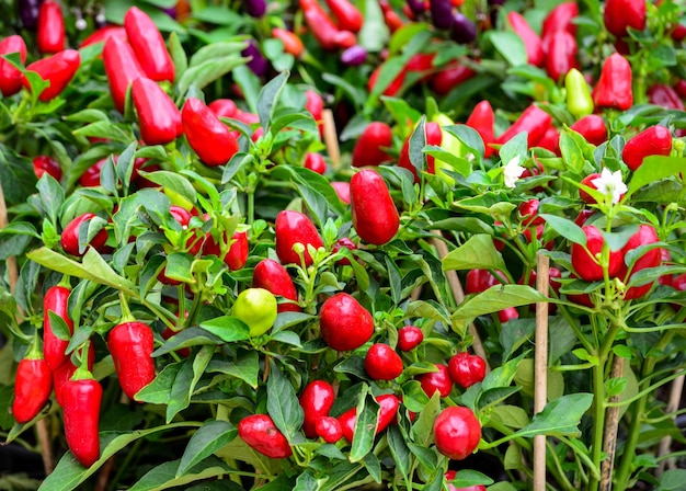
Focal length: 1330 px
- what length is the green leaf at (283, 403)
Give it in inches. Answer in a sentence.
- I'd put the green leaf at (283, 403) at 1.6 in.
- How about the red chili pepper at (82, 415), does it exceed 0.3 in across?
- Yes
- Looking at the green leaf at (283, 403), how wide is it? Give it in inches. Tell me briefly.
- Around 0.6 in across.
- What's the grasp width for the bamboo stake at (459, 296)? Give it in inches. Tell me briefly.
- 0.3 in wide.
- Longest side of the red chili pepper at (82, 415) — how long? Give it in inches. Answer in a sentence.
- It comes to about 2.0 in.
